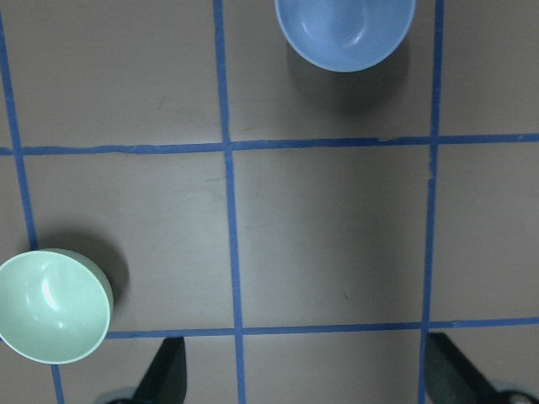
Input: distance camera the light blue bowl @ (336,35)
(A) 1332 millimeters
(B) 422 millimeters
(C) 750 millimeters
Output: B
